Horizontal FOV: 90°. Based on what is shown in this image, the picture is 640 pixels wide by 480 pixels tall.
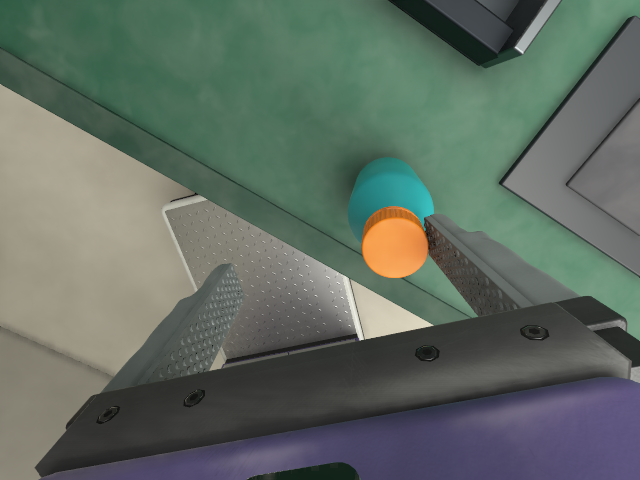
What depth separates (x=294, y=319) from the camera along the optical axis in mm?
1104

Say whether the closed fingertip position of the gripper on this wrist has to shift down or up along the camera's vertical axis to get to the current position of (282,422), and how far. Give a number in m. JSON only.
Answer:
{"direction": "down", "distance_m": 0.022}

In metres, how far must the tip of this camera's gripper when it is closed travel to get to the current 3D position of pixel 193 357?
0.09

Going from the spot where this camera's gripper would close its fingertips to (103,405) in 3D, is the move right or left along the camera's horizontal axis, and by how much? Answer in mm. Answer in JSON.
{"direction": "left", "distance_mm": 56}

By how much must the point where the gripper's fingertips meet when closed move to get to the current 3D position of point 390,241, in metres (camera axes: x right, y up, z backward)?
(0.030, 0.010, 0.022)

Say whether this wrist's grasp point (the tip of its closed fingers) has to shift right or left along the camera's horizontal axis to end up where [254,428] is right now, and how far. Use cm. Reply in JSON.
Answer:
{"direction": "left", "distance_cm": 1.7}

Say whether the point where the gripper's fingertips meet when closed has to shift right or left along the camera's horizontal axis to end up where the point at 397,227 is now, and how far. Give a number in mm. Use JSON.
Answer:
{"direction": "right", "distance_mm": 33}

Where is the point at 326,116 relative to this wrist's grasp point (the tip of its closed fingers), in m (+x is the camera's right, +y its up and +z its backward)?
(0.000, 0.125, -0.111)

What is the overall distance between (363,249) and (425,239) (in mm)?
31

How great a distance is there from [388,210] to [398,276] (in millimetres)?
36

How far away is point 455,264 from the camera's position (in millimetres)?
135

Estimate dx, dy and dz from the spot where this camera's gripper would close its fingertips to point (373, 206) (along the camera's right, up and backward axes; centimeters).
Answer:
(2.7, 3.1, -1.1)

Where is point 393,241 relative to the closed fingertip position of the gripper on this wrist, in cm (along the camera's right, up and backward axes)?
(3.2, 1.0, 2.2)

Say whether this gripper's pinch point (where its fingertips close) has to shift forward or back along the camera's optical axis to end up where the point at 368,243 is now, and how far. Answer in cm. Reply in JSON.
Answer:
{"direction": "back", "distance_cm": 1.9}

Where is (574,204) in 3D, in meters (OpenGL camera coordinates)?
(0.245, 0.034, -0.310)

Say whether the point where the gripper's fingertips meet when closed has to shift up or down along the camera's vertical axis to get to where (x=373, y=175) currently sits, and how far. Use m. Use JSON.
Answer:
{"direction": "up", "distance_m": 0.055}

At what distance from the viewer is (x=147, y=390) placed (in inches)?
3.01

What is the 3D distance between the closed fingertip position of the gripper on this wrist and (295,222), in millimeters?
147

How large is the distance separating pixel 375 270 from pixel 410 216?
1.32 inches

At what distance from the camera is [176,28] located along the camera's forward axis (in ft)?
0.91
